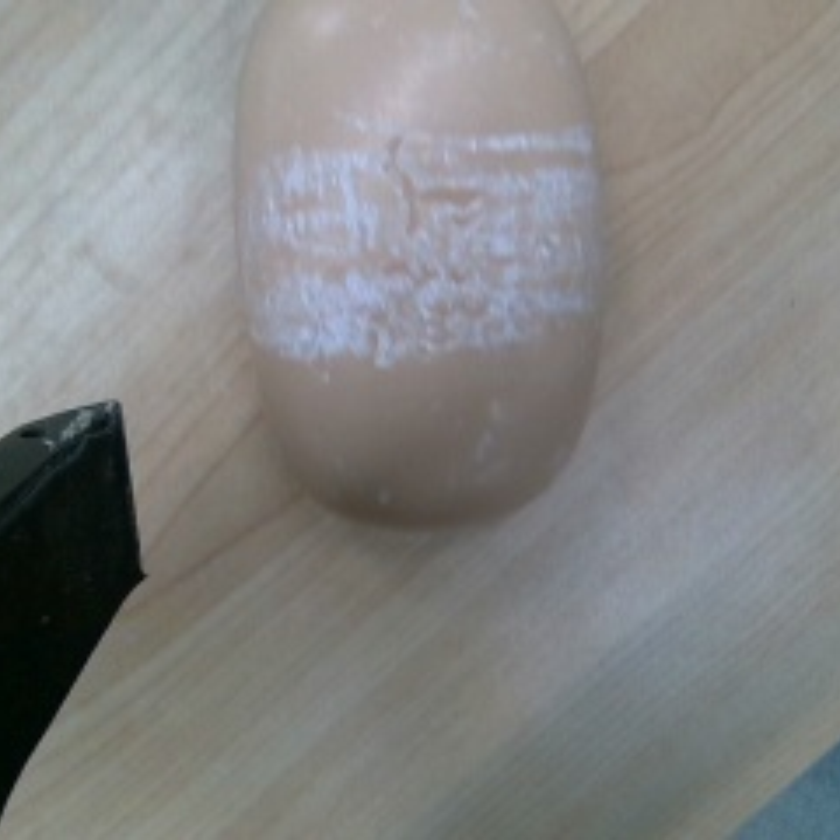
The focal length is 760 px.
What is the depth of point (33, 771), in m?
0.151
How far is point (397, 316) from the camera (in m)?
0.110
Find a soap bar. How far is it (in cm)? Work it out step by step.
Location: (428, 264)
Edge pixels: (239, 260), (600, 260)
Span in the image = 600 - 239 = 361 px
True span ≈ 5.5 cm
Depth = focal length * true span / span in the image = 760 * 5.5 / 361 = 11.6 cm
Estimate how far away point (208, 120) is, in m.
0.130
